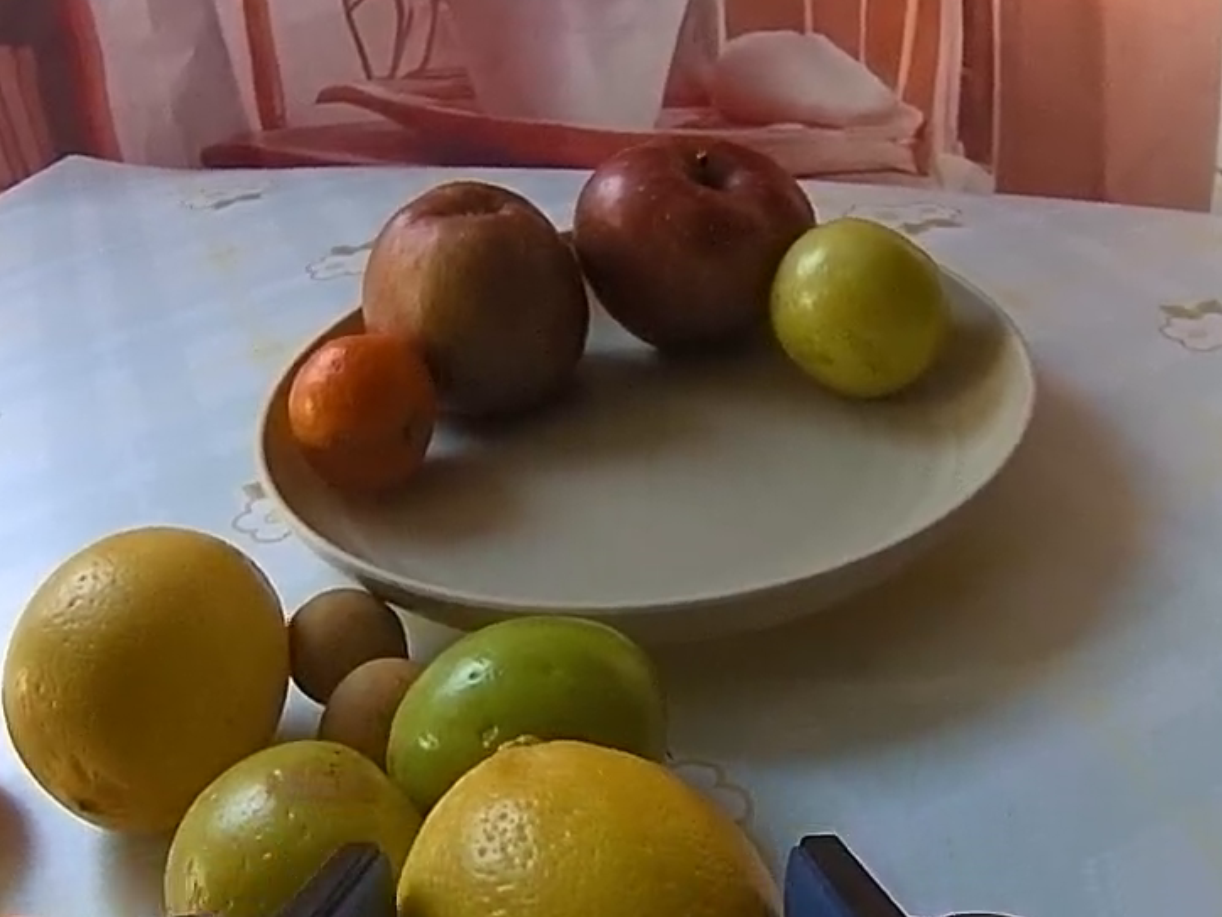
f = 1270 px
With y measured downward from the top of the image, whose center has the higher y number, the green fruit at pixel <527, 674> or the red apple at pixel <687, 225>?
The green fruit.

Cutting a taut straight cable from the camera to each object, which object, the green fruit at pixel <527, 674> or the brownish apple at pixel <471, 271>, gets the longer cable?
The brownish apple.

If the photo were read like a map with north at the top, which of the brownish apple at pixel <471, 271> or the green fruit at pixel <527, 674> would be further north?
The brownish apple.

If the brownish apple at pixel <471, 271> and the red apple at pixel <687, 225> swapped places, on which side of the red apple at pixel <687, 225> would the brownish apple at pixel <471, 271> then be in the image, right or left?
Right.

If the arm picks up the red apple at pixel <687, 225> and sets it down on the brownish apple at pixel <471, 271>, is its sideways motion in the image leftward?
Yes.

